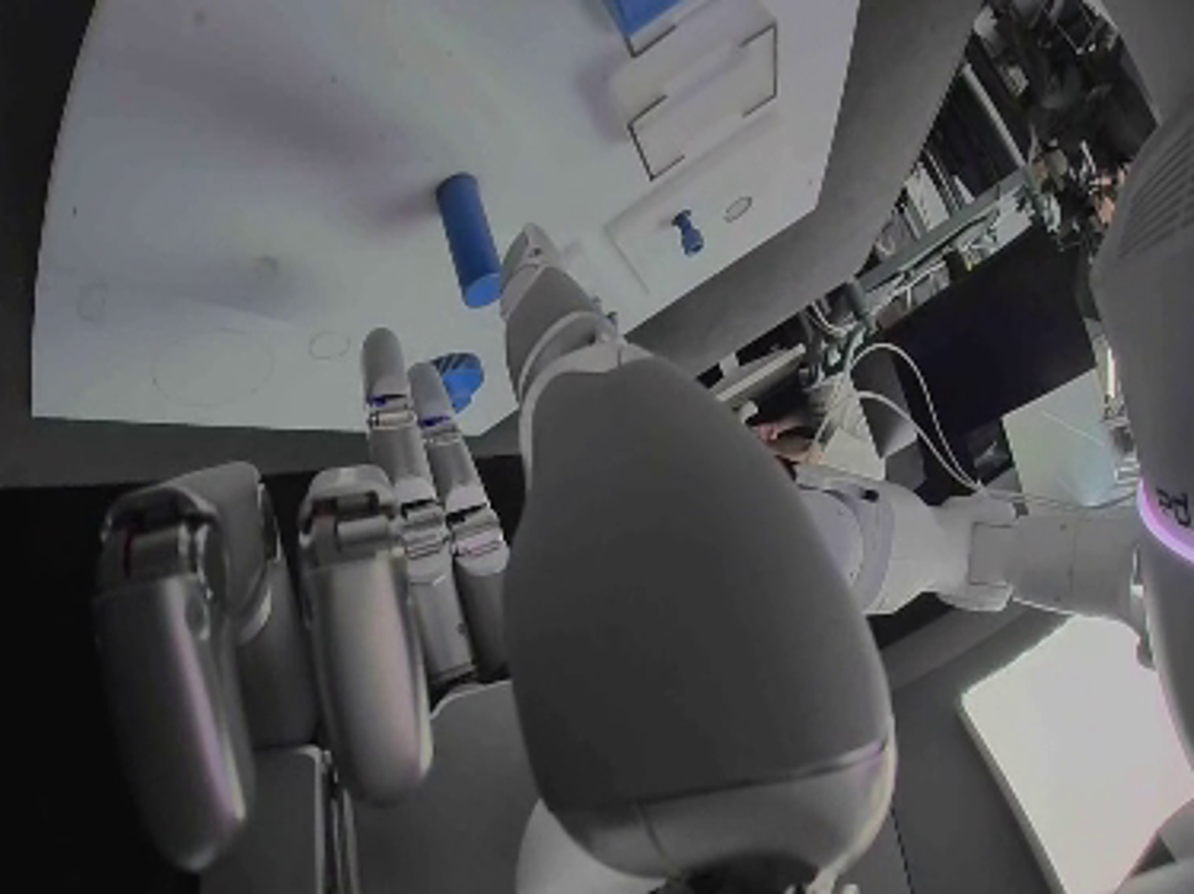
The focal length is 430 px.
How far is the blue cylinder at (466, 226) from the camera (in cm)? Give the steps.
True size ≈ 4.2 cm
Edges: (454, 178), (487, 304)
Size in the image = √((487 − 454)² + (304 − 178)²) = 130 px
Distance from the camera = focal length × true size ÷ size in the image = 430 × 4.2 ÷ 130 = 13.9 cm
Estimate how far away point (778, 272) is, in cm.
43.5
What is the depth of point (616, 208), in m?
0.217
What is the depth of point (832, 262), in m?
0.493
